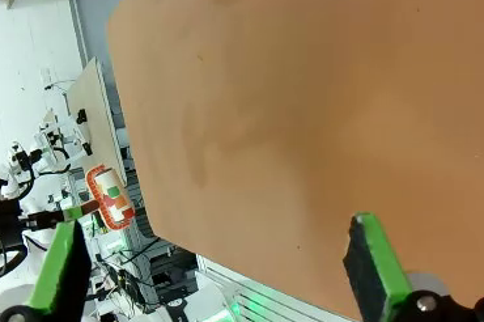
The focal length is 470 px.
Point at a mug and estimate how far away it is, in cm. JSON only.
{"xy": [107, 195], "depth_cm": 91.5}
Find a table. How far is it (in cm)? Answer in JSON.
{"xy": [394, 28], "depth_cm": 39.6}
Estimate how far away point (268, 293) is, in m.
0.91
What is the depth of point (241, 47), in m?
0.64
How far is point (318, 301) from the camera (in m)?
0.59
